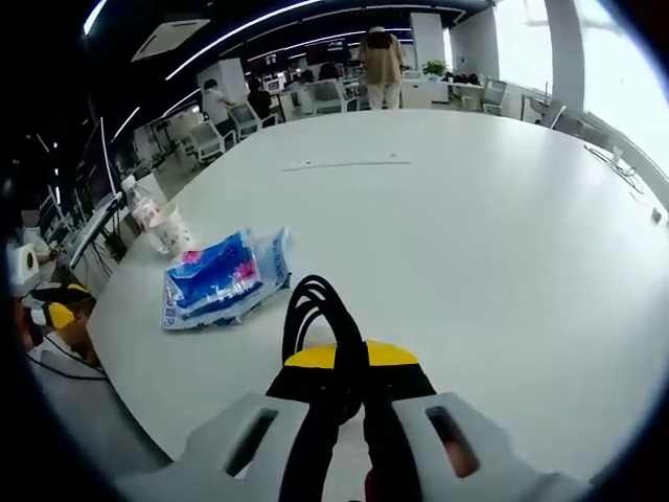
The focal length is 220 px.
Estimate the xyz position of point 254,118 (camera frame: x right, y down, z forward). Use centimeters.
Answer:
(-114.4, -159.2, 231.2)

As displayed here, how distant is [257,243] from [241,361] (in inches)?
6.23

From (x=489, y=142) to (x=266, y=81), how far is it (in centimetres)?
364.9

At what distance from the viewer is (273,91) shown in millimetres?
2783

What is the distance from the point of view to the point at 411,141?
49.2 centimetres

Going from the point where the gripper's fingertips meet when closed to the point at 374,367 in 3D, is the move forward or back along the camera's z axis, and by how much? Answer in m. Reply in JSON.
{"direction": "back", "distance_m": 0.048}

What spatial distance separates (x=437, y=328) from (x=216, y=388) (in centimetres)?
21.9

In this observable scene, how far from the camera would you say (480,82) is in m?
2.185

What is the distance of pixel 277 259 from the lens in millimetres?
238

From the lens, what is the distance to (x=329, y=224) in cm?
30.5

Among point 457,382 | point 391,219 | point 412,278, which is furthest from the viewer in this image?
point 391,219

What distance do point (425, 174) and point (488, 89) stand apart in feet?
9.563

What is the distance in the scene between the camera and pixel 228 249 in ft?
0.774

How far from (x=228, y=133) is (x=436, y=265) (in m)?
3.232

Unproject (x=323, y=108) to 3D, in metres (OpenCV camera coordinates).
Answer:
(-0.264, -1.682, 2.362)

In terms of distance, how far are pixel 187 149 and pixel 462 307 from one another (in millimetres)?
5083

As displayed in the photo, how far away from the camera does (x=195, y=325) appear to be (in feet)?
0.661

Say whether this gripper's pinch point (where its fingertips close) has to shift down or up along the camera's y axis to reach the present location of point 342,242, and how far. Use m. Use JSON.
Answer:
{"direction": "up", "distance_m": 0.058}

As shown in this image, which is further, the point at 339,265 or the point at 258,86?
the point at 258,86

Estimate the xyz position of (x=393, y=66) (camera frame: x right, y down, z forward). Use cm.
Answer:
(53.4, -195.5, 180.8)

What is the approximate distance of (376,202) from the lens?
12.77 inches

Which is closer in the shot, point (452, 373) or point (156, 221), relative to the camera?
point (452, 373)

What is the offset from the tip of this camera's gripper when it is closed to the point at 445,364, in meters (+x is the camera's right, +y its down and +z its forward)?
(0.072, 0.044, 0.022)

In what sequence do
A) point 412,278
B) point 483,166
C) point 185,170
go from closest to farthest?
point 412,278, point 483,166, point 185,170

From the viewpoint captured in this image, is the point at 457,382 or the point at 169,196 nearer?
the point at 457,382

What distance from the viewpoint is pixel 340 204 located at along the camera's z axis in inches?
13.19

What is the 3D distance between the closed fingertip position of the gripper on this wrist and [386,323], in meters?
0.068
